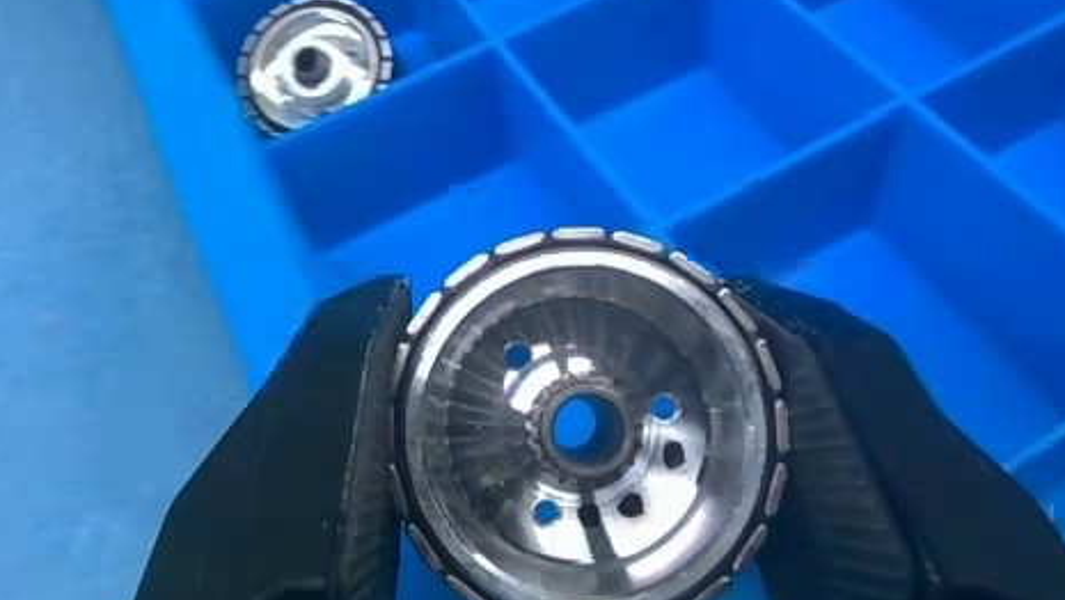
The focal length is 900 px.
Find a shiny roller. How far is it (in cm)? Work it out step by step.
Location: (587, 468)
Edge pixels: (399, 435), (786, 435)
Span in pixels = 786 - 399 = 387 px
True span: about 3.4 cm
Depth = focal length * true span / span in pixels = 900 * 3.4 / 387 = 7.9 cm
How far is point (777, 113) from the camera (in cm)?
18.6
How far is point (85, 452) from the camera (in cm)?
18.4
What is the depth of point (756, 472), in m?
0.077
